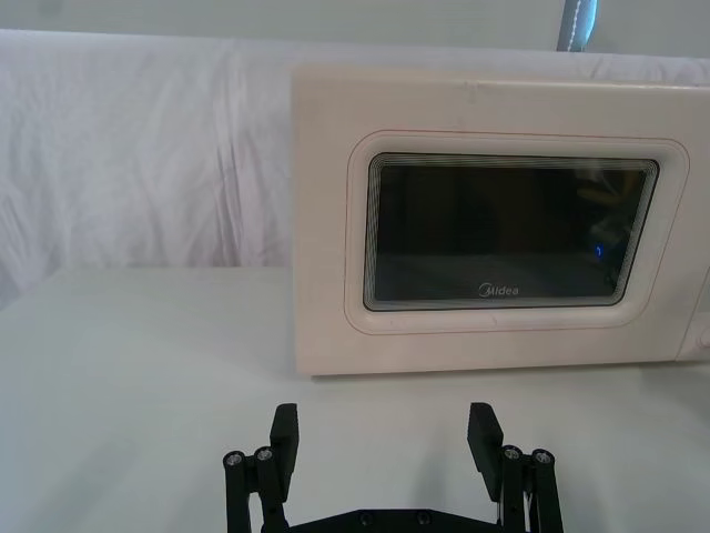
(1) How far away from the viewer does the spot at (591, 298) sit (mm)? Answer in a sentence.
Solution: From the viewpoint of this photo, the spot at (591, 298) is 378 millimeters away.
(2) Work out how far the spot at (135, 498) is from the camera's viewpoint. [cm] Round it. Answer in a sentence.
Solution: The camera is separated from the spot at (135, 498) by 28 centimeters.
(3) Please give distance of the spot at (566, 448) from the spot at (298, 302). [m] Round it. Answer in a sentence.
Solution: The Euclidean distance from the spot at (566, 448) to the spot at (298, 302) measures 0.22 meters.
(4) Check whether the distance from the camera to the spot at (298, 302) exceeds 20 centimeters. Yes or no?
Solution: yes
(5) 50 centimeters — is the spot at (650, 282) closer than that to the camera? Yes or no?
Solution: yes
